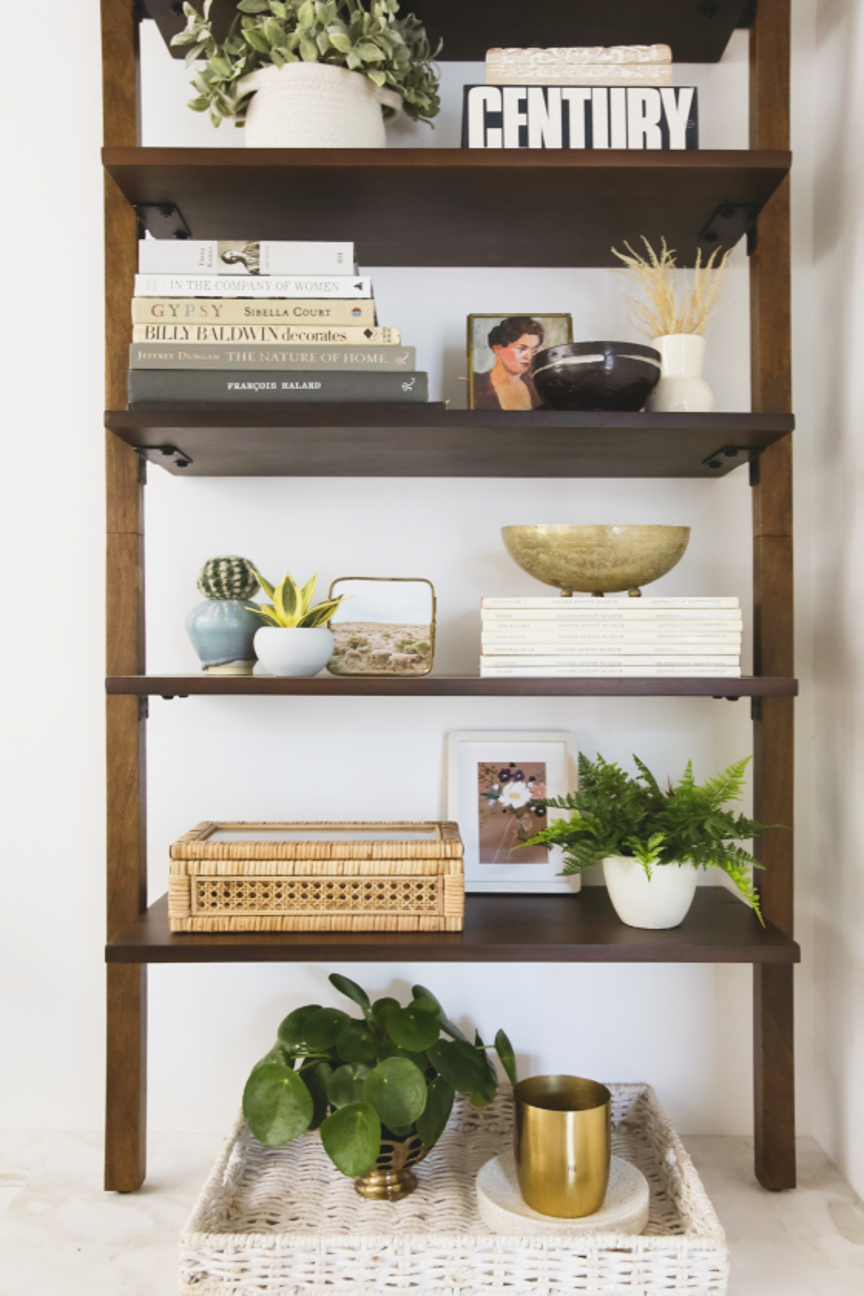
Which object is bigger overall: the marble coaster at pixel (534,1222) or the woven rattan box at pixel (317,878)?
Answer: the woven rattan box
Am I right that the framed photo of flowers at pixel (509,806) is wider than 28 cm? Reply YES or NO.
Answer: NO
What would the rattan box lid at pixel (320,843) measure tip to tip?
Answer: roughly 32 cm
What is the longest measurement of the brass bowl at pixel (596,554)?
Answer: roughly 20 cm
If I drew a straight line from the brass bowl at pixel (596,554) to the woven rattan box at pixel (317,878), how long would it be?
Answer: roughly 48 cm
